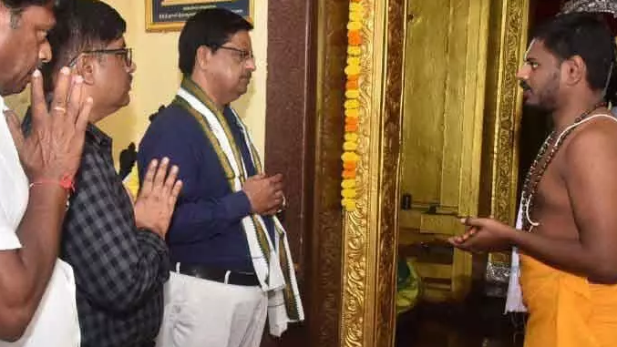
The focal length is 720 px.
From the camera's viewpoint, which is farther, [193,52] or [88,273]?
[193,52]

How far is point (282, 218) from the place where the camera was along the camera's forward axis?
3511mm

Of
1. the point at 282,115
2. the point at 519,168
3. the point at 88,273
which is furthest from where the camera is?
the point at 519,168

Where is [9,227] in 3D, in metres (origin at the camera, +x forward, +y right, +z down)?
(1.21, -0.52, 0.09)

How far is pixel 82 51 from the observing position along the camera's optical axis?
204cm

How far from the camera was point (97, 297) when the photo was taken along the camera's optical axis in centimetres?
184

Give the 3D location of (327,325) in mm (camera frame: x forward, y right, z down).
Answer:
(3739, 90, 779)

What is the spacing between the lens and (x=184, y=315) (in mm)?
2616

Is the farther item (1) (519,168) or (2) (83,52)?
(1) (519,168)

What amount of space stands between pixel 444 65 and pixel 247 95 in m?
3.01

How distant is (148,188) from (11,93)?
70 centimetres

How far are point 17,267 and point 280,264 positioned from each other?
1842 mm

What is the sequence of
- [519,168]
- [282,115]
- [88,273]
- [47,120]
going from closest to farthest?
[47,120] < [88,273] < [282,115] < [519,168]

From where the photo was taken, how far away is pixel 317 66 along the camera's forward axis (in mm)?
3507

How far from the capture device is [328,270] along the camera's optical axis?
12.2ft

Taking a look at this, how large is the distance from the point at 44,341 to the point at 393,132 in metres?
2.60

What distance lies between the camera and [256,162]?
305 centimetres

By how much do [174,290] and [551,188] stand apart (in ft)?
4.53

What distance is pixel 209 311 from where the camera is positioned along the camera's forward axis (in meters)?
2.63

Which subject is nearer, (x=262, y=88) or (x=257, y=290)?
(x=257, y=290)

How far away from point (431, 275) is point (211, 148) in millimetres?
3990

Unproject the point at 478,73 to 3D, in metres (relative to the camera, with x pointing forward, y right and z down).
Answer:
(6.13, 1.38, -0.83)

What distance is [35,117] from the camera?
4.72 feet
